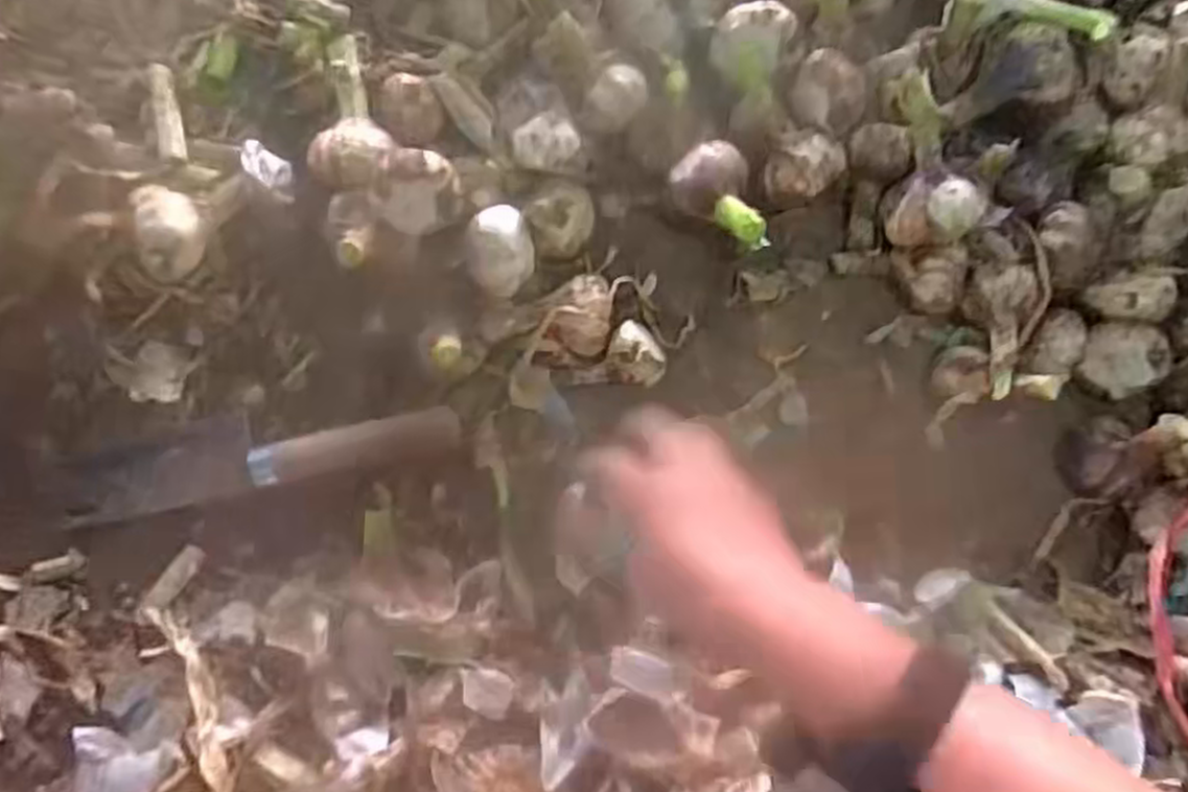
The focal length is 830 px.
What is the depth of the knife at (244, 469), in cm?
49.6
